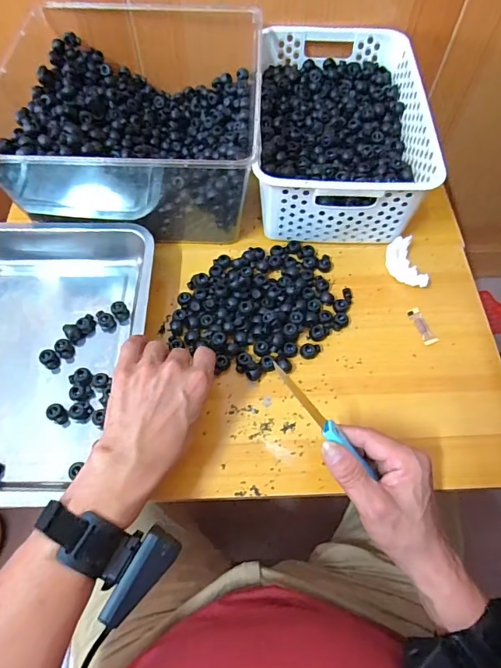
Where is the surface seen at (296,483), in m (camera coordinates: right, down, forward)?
(0.044, 0.145, 0.424)

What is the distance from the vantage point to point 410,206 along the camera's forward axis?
49.1 cm

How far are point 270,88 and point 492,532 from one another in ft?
3.049

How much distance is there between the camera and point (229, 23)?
59.2 centimetres

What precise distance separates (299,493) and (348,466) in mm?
87

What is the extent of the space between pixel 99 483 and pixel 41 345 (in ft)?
0.744

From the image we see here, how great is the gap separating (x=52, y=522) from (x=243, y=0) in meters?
0.642

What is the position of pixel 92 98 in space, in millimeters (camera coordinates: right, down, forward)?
(-212, -315, 584)

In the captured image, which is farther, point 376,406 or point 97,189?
point 97,189

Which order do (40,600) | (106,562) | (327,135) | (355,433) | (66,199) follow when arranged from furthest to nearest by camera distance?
(327,135) → (66,199) → (355,433) → (106,562) → (40,600)

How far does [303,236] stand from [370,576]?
1.327 ft

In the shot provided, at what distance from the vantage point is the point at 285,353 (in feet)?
1.571

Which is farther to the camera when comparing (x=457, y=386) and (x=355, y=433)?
(x=457, y=386)

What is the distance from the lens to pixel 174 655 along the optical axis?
1.121 ft

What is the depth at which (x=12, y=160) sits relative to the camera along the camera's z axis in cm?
46.0

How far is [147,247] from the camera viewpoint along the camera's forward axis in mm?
500

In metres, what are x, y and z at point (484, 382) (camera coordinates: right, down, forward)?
(0.252, 0.052, 0.470)

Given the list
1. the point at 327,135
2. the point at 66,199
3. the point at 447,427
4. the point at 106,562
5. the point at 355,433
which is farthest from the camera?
the point at 327,135

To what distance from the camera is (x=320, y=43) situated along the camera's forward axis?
617 mm

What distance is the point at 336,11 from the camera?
1.953 feet

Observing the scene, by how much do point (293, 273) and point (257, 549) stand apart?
64.0 cm

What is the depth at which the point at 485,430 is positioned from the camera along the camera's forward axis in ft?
1.463
